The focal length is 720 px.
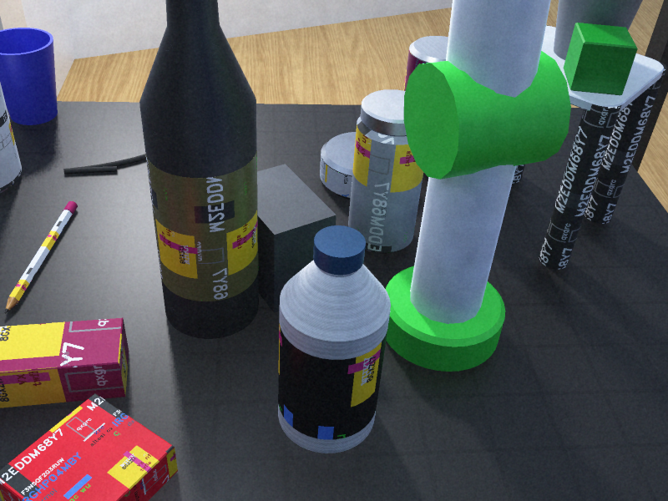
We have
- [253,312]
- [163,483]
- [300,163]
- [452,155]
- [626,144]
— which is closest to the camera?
[452,155]

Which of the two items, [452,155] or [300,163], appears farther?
[300,163]

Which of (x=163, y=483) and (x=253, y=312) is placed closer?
(x=163, y=483)

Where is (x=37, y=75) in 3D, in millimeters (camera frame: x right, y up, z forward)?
(-315, 185, 766)

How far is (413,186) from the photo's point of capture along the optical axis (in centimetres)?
61.7

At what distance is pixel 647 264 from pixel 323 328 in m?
0.389

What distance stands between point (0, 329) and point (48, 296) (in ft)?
0.271

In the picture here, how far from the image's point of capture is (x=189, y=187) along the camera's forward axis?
1.563ft

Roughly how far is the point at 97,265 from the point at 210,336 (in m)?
0.137

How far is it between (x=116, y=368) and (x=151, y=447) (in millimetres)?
70

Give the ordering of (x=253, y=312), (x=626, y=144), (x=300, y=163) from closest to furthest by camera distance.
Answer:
(x=253, y=312) < (x=626, y=144) < (x=300, y=163)

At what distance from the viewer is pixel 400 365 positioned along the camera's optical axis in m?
0.556

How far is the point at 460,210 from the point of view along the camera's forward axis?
48.1 cm

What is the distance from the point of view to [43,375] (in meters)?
0.490

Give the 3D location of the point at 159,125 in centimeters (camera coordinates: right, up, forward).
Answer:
(-11.0, 7.8, 45.4)

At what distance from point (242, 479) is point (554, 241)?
0.345 m

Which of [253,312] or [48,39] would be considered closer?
[253,312]

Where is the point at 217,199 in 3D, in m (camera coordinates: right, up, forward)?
(-0.078, 0.034, 0.486)

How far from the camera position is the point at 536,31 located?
1.357 ft

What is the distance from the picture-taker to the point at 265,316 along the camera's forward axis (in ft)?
1.933

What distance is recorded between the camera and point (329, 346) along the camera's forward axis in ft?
1.392

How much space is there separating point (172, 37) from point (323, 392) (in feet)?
0.775

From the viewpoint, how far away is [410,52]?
2.383 feet
